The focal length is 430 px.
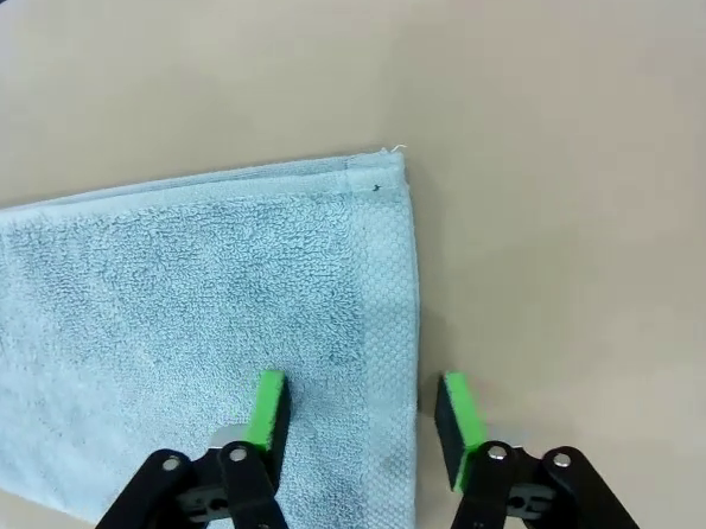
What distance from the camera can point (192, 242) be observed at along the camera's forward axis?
143mm

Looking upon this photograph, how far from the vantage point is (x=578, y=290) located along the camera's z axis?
0.137m

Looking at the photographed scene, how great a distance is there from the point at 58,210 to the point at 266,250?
0.092 metres

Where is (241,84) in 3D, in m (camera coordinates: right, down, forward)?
(-0.037, -0.060, 0.131)

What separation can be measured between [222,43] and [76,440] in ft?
0.638

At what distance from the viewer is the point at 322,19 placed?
12.4 centimetres

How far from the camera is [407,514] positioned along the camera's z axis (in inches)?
6.29

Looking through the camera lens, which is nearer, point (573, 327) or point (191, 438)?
point (573, 327)

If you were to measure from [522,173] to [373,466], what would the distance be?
0.122m

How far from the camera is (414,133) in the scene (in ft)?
0.429

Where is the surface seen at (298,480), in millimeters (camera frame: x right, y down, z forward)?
(-23, 90, 163)

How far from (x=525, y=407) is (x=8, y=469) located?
30.2 cm

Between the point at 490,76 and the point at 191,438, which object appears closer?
the point at 490,76

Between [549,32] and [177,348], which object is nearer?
[549,32]

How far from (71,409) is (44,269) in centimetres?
7.0

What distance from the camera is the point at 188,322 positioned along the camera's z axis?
150mm

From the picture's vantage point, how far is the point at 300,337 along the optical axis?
0.148 metres

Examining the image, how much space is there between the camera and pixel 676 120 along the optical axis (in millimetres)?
119

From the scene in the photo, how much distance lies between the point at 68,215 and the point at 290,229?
9.4cm

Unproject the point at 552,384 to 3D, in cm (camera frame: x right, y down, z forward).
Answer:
(7.5, 4.5, 14.6)

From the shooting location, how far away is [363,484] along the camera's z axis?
16.0 centimetres
